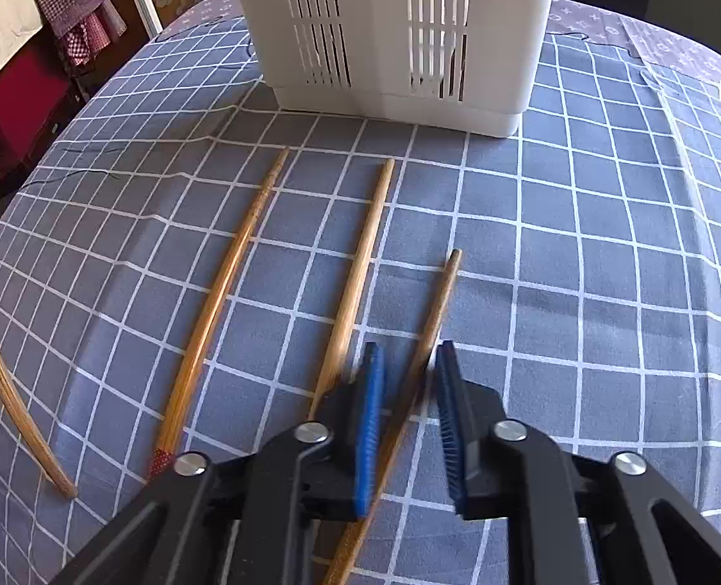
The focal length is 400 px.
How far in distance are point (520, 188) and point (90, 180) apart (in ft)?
0.842

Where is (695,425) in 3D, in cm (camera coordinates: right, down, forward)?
(12.3, 5.4, 10.2)

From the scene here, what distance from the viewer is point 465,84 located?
0.495 feet

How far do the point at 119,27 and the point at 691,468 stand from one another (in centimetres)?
145.6

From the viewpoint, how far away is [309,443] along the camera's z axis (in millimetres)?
80

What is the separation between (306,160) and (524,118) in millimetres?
116

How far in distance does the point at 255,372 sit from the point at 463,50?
0.151m

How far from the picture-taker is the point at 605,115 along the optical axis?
0.177 meters

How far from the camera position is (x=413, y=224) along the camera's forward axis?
158mm

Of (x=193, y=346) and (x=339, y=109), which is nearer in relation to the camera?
(x=193, y=346)

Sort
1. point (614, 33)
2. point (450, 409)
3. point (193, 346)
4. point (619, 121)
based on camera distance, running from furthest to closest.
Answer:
1. point (614, 33)
2. point (619, 121)
3. point (193, 346)
4. point (450, 409)

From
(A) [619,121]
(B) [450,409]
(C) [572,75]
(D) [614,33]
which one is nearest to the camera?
(B) [450,409]

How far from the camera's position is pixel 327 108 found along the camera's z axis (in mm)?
192

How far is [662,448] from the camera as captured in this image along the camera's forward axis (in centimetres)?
10.2

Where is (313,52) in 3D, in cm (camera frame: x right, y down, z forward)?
(-2.5, -11.1, 15.9)

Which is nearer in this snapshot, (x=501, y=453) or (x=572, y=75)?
(x=501, y=453)

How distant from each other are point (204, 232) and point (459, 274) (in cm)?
11.5

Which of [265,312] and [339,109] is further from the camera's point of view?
[339,109]

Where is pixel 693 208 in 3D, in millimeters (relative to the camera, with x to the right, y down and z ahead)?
(164, -39, 141)

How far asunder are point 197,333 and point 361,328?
0.065 m

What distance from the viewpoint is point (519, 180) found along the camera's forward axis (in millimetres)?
162

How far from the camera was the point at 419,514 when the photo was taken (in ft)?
0.362

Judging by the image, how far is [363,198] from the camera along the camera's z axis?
0.549 feet
